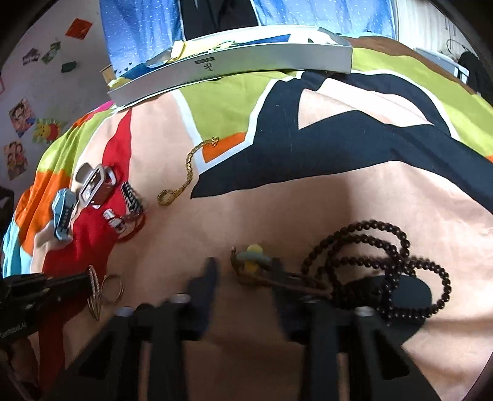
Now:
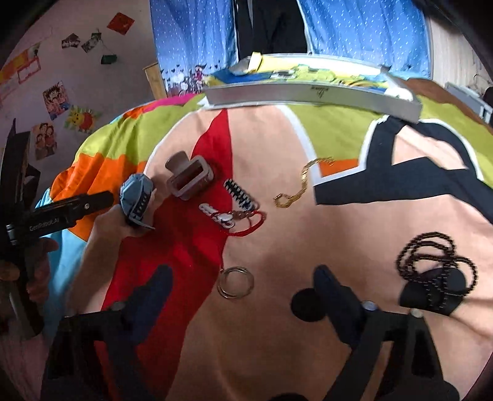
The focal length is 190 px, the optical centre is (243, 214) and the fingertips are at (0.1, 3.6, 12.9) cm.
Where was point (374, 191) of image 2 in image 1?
[266, 170]
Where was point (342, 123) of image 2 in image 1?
[234, 92]
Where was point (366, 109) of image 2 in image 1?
[272, 69]
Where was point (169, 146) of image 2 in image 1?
[87, 156]
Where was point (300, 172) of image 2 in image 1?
[185, 161]
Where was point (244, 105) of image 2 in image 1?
[145, 99]
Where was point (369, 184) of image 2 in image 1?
[259, 162]
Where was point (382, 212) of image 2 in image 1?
[276, 198]
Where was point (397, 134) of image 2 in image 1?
[308, 89]
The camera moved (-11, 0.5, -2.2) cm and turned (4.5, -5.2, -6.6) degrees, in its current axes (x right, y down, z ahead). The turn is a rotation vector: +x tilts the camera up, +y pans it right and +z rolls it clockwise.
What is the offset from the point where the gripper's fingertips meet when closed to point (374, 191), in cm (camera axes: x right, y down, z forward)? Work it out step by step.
Same point in image 1: (266, 170)
Lens distortion: too large to triangulate
Depth by eye ≈ 17.3 cm
Right of the camera ≈ 14.6 cm
Down from the camera ≈ -2.6 cm
Offset = (right, down, depth) - fingertips = (14.6, -2.6, 17.3) - (0.1, 3.6, 12.9) = (14.5, -6.2, 4.4) cm
Would closing now pinch that exact spot? no
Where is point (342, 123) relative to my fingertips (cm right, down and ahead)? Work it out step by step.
Same point in image 1: (234, 92)
Lens distortion: too large to triangulate
Depth by eye ≈ 20.3 cm
Right of the camera ≈ 13.0 cm
Down from the camera ≈ -12.0 cm
Offset = (right, down, depth) - fingertips = (13.0, -12.0, 20.3) - (0.1, 3.6, 12.9) = (12.9, -15.6, 7.4) cm
Would closing now pinch that exact spot? no
